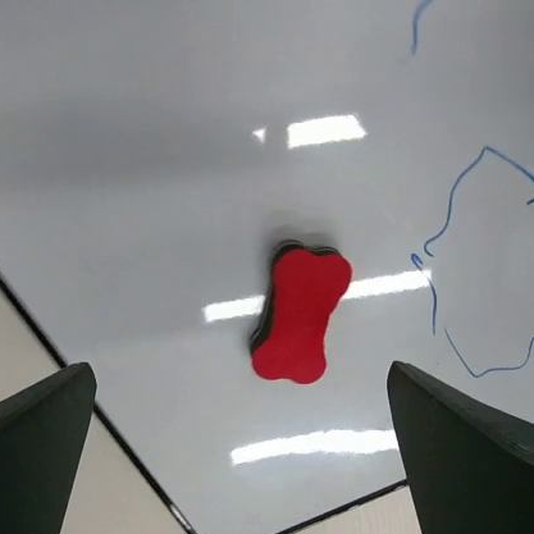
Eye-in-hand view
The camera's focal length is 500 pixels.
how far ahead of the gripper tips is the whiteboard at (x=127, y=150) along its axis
132 mm
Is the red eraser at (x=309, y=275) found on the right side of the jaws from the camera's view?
Yes
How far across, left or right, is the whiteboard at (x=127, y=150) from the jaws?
Left by 55 mm
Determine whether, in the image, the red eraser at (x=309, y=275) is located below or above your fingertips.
Above
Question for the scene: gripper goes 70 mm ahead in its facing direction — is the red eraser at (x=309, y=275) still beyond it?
Yes
